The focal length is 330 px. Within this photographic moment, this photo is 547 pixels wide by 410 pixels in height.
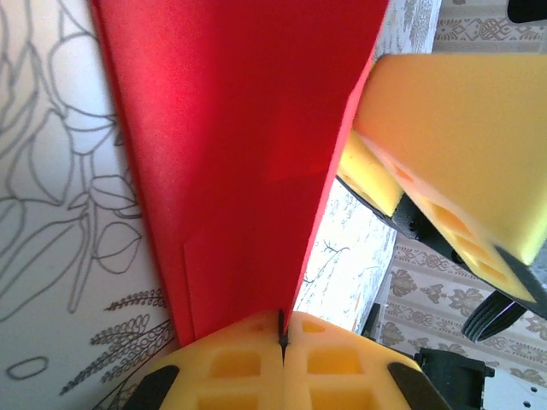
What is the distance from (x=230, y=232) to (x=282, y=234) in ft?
0.040

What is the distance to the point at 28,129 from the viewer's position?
4.1 centimetres

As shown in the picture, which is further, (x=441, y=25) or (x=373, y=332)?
(x=441, y=25)

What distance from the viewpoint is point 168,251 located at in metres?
0.067

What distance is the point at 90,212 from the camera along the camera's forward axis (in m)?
0.051

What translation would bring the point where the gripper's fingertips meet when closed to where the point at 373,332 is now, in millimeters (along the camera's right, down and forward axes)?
(145, 157, 405)

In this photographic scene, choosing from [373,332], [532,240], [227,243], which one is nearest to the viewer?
[532,240]

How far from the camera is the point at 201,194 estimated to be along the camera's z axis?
0.069m

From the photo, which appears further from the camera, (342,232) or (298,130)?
(342,232)

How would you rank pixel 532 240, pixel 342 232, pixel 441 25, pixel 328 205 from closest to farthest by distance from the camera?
pixel 532 240
pixel 328 205
pixel 342 232
pixel 441 25

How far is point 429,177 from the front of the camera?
6.0 centimetres

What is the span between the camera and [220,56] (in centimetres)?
6.2

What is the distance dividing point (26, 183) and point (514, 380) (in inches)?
18.40

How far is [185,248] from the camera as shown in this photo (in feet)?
0.229

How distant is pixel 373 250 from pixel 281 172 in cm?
32.1

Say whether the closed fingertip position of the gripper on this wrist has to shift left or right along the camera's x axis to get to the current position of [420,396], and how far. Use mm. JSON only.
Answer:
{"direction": "right", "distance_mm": 21}

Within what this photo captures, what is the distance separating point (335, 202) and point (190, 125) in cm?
13.0

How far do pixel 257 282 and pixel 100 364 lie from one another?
0.038 meters

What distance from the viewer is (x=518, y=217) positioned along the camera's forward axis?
54mm

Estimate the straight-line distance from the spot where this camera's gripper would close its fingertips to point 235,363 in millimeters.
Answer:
25

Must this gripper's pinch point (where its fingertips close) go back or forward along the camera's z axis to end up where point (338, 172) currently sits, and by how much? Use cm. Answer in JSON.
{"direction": "forward", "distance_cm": 2.0}

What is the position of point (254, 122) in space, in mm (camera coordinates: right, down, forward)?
(-5, -17, 70)

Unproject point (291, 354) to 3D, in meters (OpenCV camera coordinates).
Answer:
(0.003, 0.030, 0.067)

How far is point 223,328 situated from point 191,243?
0.094 feet

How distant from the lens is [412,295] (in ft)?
2.363

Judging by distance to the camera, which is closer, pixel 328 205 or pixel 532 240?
pixel 532 240

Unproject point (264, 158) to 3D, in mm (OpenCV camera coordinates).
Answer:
(-3, -10, 73)
